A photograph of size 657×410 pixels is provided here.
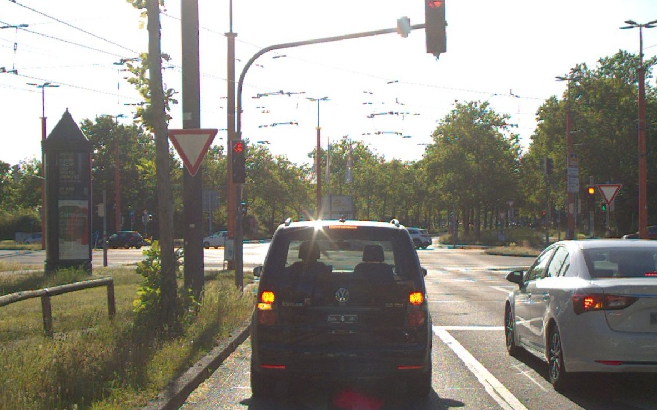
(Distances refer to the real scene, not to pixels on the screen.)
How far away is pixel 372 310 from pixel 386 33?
1032 cm

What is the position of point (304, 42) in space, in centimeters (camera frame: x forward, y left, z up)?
(1780, 48, 305)

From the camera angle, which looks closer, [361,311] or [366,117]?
[361,311]

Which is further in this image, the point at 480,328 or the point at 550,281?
the point at 480,328

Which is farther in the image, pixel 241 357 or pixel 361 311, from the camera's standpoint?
pixel 241 357

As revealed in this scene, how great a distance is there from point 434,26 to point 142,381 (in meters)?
10.7

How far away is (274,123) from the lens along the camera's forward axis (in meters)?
33.1

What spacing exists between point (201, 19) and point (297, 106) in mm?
18022

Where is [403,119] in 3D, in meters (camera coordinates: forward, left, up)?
(36.45, -3.05, 3.31)

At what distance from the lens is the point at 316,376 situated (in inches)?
320

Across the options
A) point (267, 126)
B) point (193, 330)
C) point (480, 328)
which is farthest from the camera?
point (267, 126)

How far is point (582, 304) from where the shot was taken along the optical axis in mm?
8466

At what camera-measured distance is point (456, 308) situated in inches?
735

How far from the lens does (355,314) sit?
7.97 m

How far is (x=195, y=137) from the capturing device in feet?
47.6

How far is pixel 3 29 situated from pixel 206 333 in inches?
520

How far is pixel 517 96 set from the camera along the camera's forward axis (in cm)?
3441

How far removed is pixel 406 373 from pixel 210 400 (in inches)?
72.1

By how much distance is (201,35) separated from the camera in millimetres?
14708

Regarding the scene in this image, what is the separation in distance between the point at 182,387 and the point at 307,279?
2075 millimetres

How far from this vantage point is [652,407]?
7.84 m

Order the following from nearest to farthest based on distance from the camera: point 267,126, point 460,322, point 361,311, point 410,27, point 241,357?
1. point 361,311
2. point 241,357
3. point 460,322
4. point 410,27
5. point 267,126

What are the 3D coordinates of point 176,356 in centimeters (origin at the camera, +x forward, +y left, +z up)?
(979, 165, -158)
